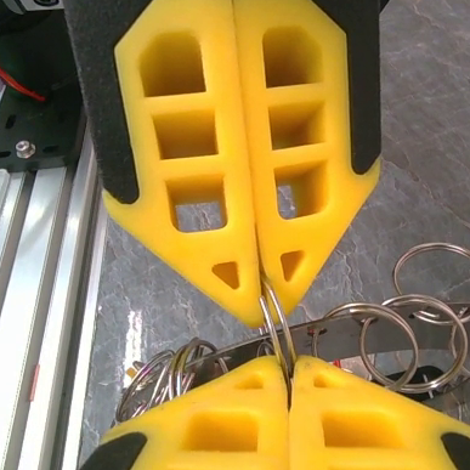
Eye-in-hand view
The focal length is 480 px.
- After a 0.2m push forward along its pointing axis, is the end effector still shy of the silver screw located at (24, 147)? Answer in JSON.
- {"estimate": true}
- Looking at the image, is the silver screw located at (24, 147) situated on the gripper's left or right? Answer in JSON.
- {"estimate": "left"}
